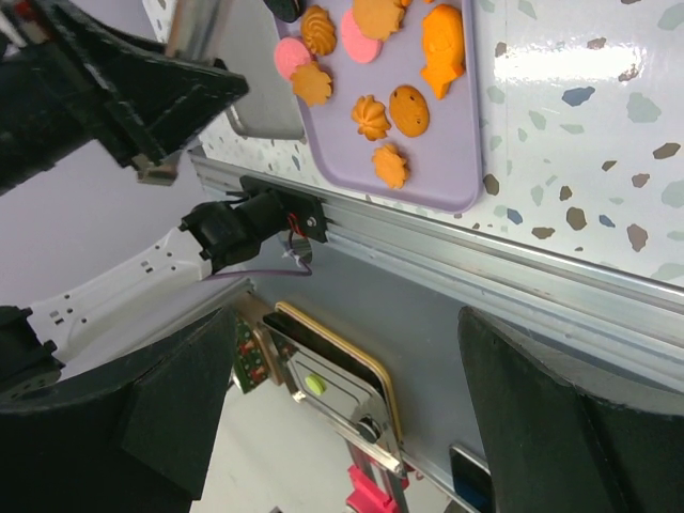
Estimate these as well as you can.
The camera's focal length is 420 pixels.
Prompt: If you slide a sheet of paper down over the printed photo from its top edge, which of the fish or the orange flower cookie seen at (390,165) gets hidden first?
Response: the fish

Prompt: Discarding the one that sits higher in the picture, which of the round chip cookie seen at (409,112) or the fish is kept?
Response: the round chip cookie

